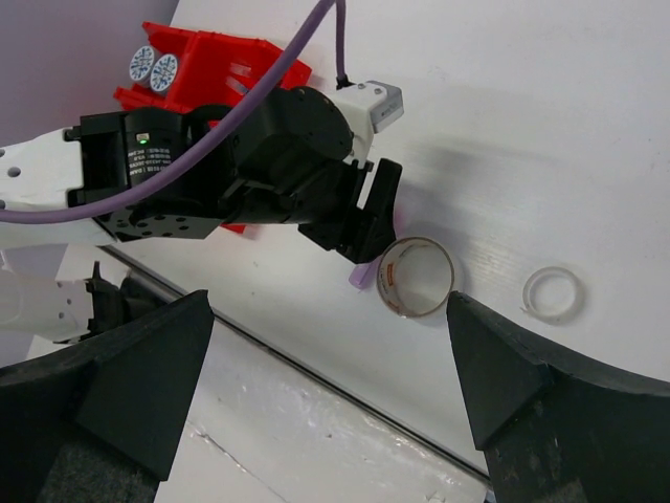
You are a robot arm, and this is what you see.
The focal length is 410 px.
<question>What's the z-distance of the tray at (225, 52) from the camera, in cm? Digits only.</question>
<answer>60</answer>
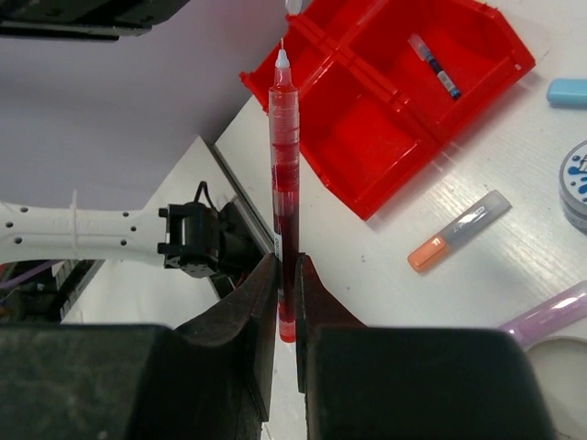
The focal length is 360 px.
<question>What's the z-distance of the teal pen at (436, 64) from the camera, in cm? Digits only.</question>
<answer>44</answer>
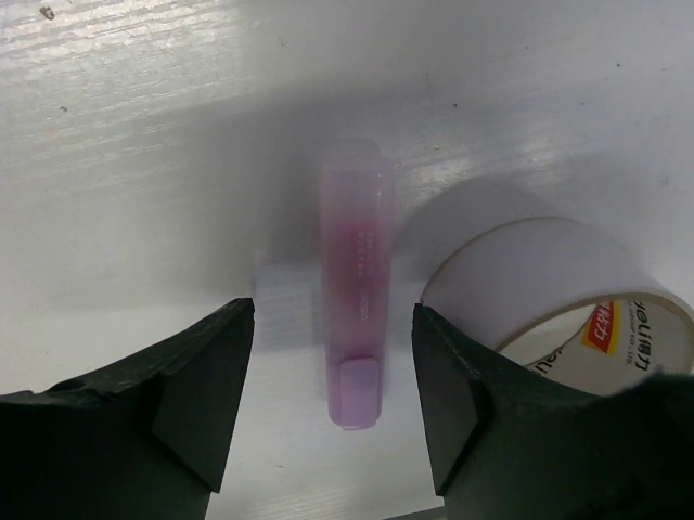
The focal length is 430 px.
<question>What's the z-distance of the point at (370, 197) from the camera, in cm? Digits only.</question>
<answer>14</answer>
